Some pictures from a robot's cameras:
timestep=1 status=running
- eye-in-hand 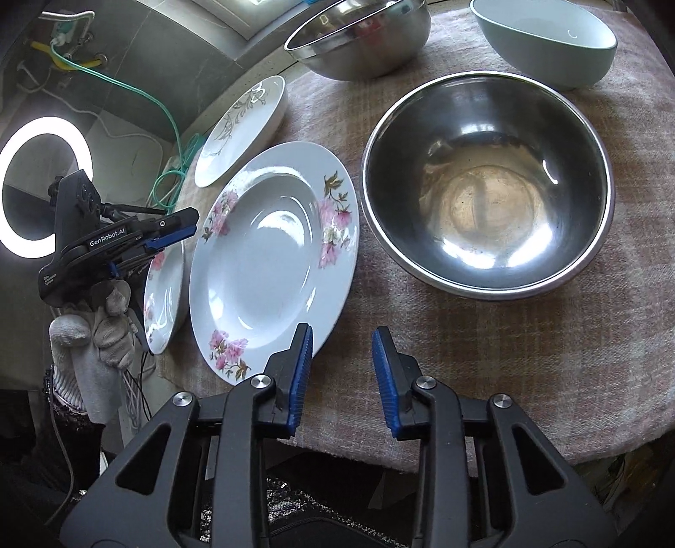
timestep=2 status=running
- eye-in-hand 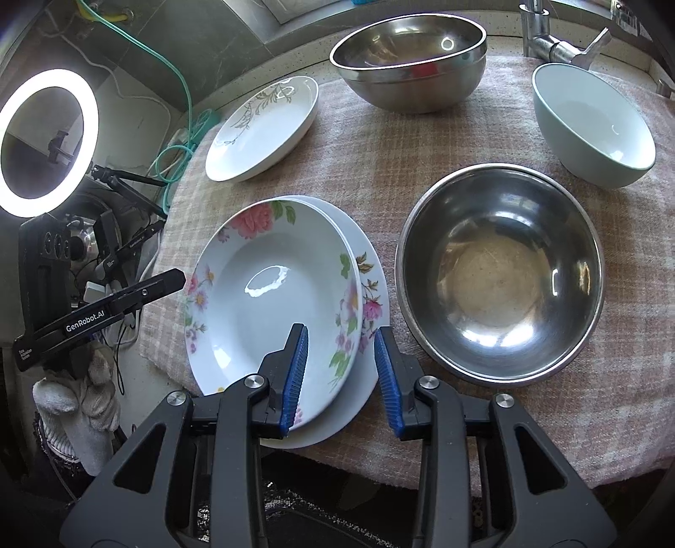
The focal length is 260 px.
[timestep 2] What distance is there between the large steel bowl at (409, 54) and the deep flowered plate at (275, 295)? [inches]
10.5
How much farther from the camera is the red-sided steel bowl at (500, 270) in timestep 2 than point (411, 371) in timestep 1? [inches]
2.2
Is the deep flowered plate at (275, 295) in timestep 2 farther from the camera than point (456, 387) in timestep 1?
yep
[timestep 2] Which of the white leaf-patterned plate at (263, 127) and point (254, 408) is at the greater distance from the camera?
white leaf-patterned plate at (263, 127)
